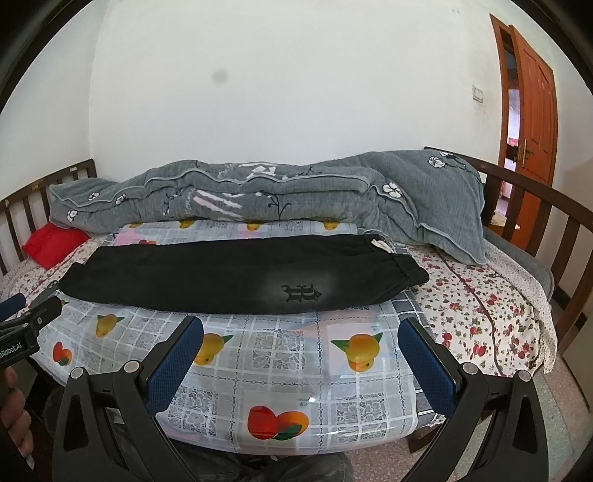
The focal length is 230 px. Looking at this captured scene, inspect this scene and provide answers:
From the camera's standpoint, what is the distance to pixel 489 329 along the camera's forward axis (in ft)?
1.069

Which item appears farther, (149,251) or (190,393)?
(149,251)

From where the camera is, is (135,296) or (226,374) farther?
(135,296)

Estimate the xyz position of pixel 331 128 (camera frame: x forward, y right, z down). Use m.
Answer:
(0.871, 0.133, -0.530)

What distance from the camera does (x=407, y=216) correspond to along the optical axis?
0.648 metres

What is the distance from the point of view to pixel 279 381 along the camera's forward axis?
0.952 ft

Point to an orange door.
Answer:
(534, 122)

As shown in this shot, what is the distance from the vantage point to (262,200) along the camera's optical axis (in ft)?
2.260

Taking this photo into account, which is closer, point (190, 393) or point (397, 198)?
point (190, 393)

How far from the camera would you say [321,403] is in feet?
0.881

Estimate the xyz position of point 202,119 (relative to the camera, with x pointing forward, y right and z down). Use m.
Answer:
(0.842, -0.442, -0.602)

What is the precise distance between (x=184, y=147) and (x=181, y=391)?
40.32 inches

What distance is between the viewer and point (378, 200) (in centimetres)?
69.3

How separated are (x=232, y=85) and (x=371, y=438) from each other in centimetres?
119.9

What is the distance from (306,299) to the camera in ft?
1.299

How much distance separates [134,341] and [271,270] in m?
0.316

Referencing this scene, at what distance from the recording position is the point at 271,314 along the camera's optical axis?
1.270ft

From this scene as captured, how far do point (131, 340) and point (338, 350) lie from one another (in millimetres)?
369
